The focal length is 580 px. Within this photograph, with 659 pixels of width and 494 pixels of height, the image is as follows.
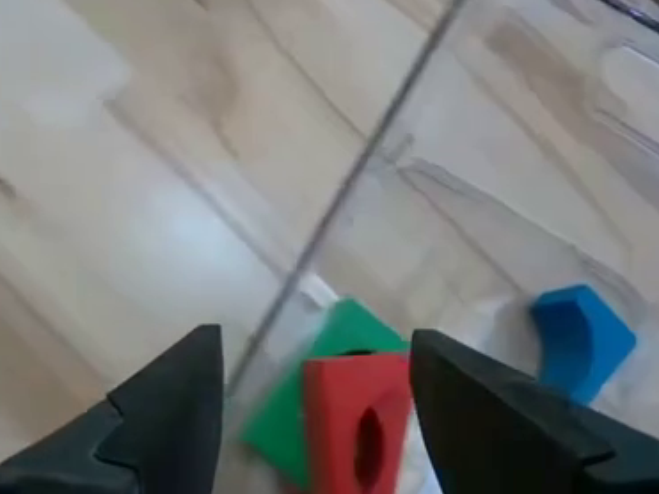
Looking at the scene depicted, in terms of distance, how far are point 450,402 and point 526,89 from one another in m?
0.229

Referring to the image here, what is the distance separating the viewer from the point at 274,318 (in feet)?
0.758

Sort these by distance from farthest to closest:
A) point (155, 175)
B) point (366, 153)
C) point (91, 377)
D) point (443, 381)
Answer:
point (366, 153) → point (155, 175) → point (91, 377) → point (443, 381)

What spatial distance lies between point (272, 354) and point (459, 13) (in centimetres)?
18.4

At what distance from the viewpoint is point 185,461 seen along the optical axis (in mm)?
76

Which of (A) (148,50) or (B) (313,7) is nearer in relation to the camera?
(A) (148,50)

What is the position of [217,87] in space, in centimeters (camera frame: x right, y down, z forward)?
(-4.9, -6.9, 24.7)

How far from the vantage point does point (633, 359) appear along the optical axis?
0.866ft

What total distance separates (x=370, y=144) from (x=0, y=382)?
17.8 cm

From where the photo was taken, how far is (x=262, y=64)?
25.4cm

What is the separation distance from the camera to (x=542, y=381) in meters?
0.244

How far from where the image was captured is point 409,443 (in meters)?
0.231

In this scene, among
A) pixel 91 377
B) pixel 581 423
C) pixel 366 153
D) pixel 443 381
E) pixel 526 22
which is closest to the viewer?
pixel 581 423

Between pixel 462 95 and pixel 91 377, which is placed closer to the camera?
pixel 91 377

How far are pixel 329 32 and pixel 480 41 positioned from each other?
73mm

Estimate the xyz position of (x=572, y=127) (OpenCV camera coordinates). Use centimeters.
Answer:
(11.3, -5.6, 28.2)

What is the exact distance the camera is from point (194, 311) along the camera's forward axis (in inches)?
8.84

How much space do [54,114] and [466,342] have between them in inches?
7.72

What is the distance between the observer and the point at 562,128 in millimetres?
281

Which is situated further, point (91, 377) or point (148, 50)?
point (148, 50)

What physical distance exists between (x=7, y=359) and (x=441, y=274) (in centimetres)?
17.7

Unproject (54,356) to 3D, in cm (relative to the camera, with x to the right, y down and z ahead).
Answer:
(-10.5, 4.2, 20.9)

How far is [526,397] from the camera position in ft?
0.253
